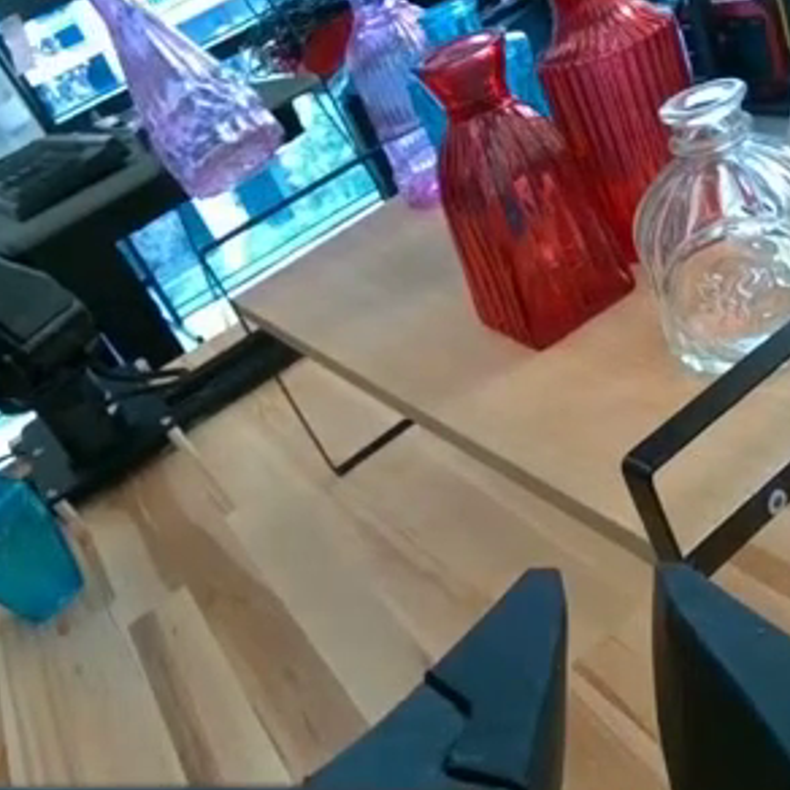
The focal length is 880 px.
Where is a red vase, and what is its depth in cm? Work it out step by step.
Pixel: (545, 261)
Edge pixels: (438, 48), (572, 329)
Size in the image = sqrt((572 - 438)^2 + (329 - 48)^2) = 311 px
True size: about 11.4 cm
Depth = focal length * true size / size in the image = 880 * 11.4 / 311 = 32.3 cm
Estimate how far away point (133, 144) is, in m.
1.15
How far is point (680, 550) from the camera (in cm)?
23.4
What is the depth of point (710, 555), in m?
0.24
